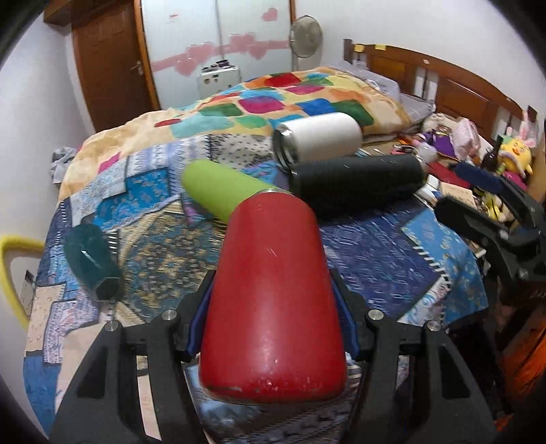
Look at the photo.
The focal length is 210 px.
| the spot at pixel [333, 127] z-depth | 28.6 centimeters. |
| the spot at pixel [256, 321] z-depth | 6.9 centimeters. |
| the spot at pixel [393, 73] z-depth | 96.6 centimeters. |
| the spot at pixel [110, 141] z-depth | 54.4 centimeters. |
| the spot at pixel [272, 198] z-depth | 12.6 centimeters. |
